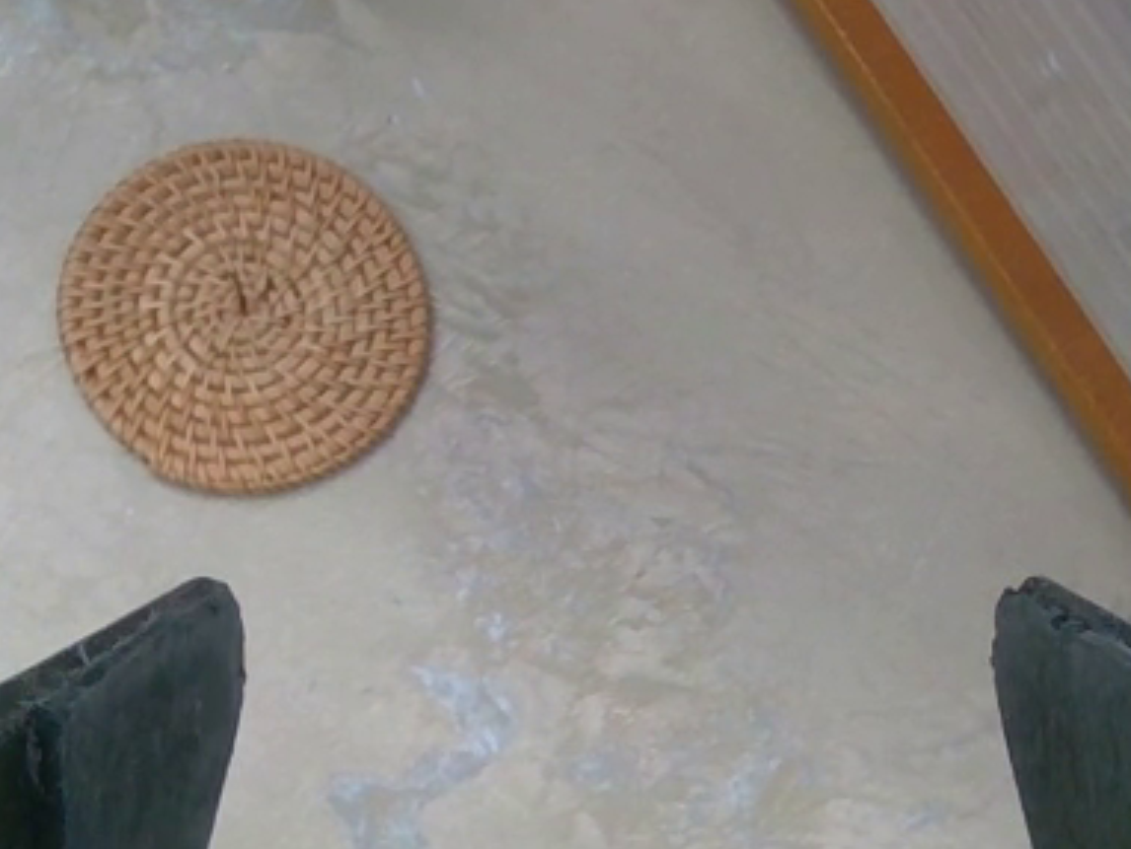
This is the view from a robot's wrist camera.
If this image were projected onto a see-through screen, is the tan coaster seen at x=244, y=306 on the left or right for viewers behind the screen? Right
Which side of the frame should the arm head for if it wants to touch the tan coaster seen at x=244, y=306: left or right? Left
